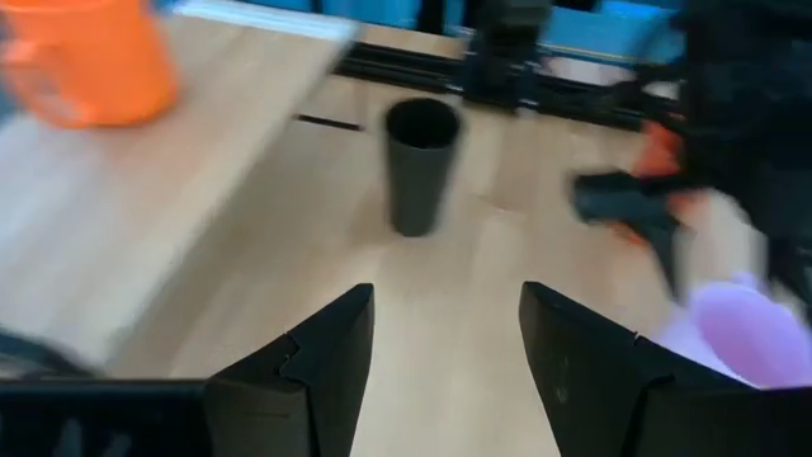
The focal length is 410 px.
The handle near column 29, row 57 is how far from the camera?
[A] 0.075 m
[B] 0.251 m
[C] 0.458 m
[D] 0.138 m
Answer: B
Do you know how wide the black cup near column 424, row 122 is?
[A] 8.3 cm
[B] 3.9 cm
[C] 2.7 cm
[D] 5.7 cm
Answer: D
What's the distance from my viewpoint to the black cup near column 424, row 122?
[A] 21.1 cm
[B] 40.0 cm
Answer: B
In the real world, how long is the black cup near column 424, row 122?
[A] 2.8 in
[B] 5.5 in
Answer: B
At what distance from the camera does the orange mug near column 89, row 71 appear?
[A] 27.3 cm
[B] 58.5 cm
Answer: A
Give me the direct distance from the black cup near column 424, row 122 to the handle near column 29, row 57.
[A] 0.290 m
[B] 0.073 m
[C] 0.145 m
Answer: A
